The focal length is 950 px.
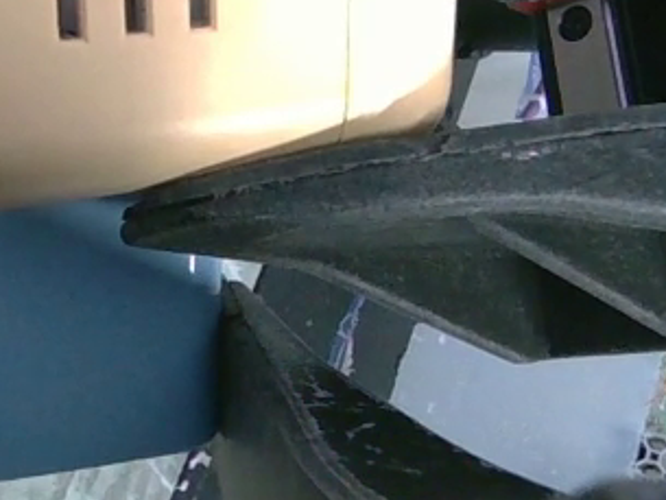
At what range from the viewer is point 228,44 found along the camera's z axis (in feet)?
0.29

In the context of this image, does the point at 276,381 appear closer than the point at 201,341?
Yes

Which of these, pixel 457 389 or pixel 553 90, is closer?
pixel 553 90

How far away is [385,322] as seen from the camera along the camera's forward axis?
43.6 cm

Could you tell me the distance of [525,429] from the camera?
1.947 feet

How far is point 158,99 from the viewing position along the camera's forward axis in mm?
88

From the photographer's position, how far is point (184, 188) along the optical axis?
9.9 centimetres

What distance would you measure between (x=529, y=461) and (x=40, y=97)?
0.56m

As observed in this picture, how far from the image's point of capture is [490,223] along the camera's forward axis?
0.11 metres

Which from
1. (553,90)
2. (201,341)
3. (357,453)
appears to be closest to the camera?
(357,453)

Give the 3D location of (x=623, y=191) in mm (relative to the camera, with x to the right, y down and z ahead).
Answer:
(27, -6, 100)

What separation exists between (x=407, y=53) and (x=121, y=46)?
0.097 ft

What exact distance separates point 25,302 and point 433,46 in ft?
0.18

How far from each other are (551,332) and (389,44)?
69 millimetres

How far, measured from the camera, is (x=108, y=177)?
0.09 meters

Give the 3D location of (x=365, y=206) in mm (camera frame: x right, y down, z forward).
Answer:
(3, -4, 98)

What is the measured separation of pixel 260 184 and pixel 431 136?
0.02m

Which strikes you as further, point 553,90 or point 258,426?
point 553,90

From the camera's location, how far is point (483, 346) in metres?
0.15

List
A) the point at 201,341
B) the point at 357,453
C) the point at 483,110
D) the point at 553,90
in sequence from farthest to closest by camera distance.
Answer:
the point at 483,110 > the point at 553,90 > the point at 201,341 > the point at 357,453

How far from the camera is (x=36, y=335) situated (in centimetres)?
11.3

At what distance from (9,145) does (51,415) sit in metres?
0.04

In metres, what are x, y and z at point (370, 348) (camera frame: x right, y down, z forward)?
(0.014, 0.042, 0.430)
